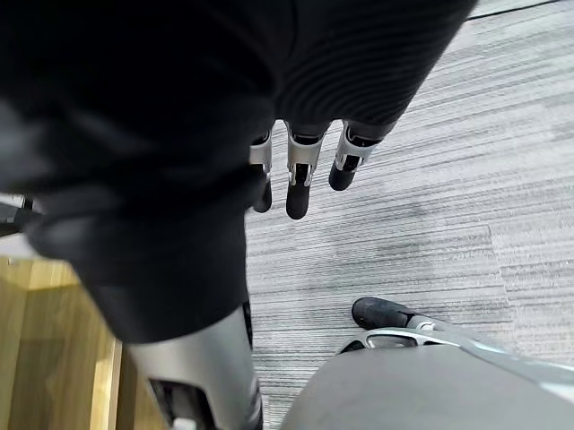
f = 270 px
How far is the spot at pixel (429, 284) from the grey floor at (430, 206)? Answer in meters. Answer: The distance is about 0.146 m.
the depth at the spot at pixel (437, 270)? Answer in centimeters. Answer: Somewhere near 48.5 cm.
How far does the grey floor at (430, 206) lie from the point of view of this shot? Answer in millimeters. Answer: I'd say 512 mm.
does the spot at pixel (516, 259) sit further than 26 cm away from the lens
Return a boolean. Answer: True
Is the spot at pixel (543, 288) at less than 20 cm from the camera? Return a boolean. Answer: False
